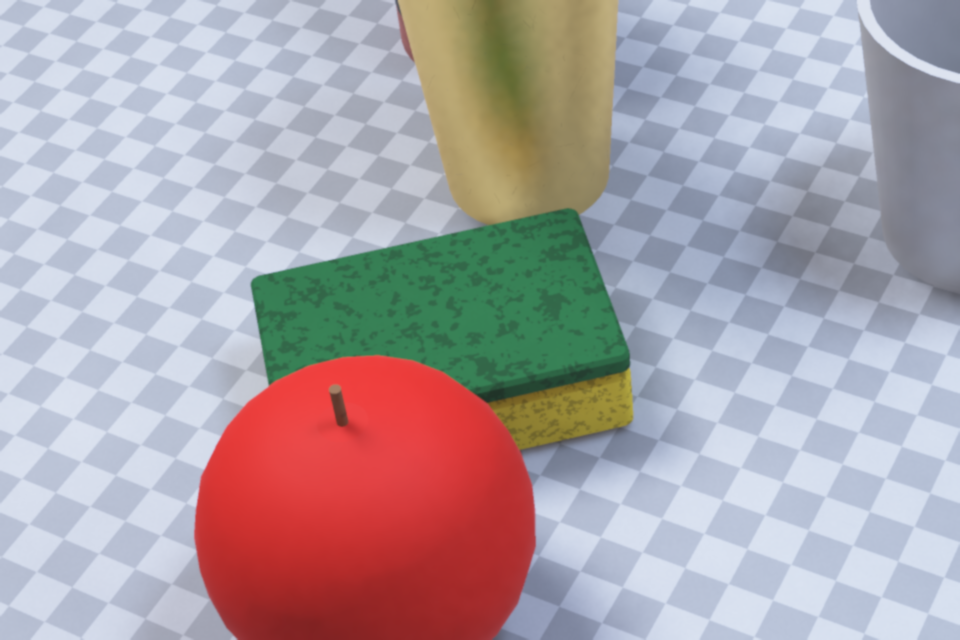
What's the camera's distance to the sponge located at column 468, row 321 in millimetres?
456 mm from the camera.

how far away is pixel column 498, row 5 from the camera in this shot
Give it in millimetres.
451 mm, roughly.

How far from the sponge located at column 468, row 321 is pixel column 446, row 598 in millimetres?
Around 97 mm.

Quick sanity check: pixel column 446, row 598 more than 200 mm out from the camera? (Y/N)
Y

